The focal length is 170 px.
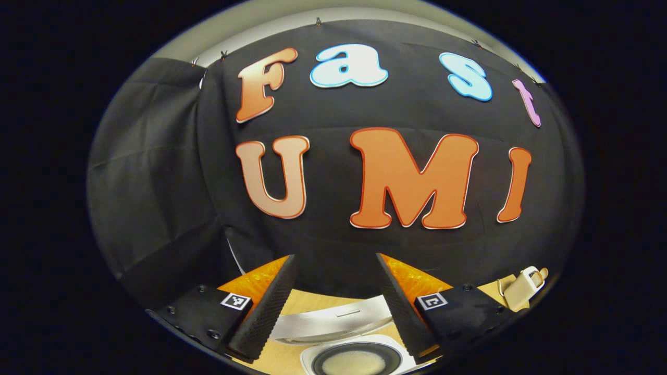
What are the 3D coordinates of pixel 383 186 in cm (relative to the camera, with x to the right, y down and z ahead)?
(13.4, -1.2, 43.1)

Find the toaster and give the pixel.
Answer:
(522, 287)

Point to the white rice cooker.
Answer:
(312, 359)

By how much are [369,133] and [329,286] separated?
2.235ft

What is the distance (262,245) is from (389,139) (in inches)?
29.10

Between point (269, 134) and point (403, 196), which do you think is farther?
point (269, 134)

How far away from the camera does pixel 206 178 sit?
61.0 cm

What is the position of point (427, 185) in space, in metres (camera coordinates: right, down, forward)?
(0.253, -0.014, 0.403)

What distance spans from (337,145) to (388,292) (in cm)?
41.3

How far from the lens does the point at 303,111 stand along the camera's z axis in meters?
0.442

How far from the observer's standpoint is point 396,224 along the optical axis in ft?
1.490

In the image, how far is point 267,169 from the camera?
535 millimetres

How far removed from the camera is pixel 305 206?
0.525m

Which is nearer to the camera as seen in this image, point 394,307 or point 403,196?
point 394,307

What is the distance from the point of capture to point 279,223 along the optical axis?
59.6 cm

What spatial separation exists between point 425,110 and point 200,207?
930mm

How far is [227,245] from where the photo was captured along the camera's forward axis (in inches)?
26.87

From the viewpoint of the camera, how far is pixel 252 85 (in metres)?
0.461

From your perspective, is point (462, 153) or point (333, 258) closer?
point (462, 153)
